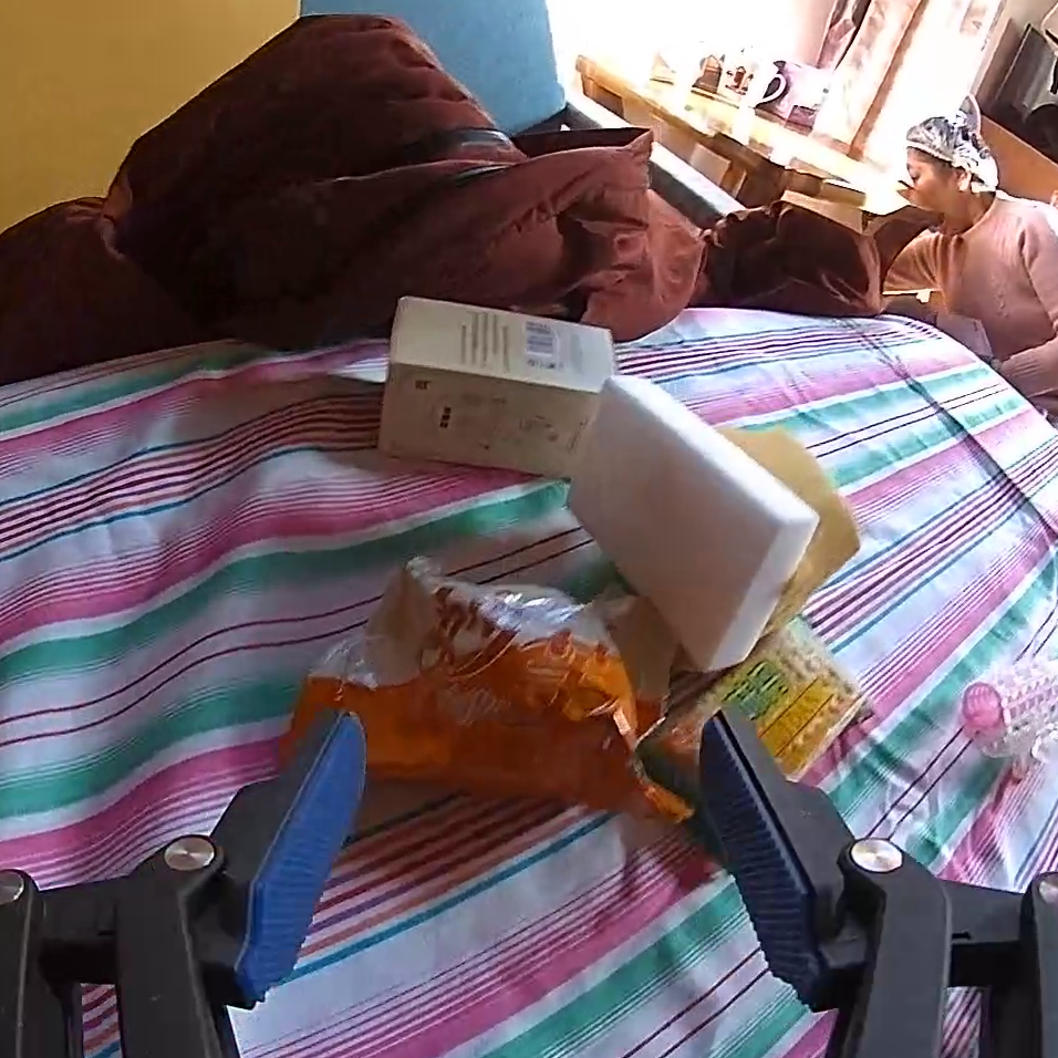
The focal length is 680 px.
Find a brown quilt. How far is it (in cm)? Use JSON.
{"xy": [367, 206], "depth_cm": 26.5}
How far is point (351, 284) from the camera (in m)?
0.28
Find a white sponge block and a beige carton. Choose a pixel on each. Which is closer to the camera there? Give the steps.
White sponge block: at (687, 527), depth: about 21.2 cm
Beige carton: at (496, 383), depth: about 26.5 cm
Depths: 21.2 < 26.5
Closer to the camera: white sponge block
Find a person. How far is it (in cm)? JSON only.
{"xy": [1020, 283], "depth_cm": 89.7}
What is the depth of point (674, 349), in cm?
40.5
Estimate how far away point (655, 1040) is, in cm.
16.5
